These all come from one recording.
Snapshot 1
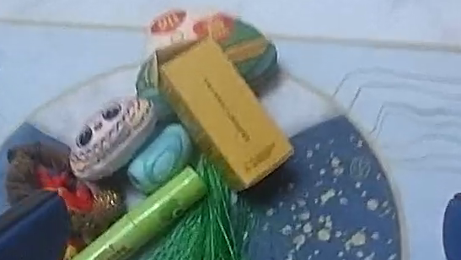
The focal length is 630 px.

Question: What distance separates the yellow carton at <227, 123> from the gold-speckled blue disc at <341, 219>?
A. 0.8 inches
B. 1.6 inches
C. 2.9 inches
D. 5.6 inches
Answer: C.

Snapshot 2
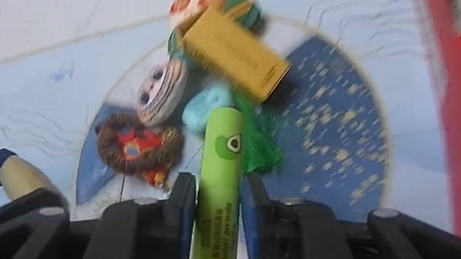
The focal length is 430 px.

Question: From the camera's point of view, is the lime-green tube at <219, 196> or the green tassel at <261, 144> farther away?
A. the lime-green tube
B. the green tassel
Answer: B.

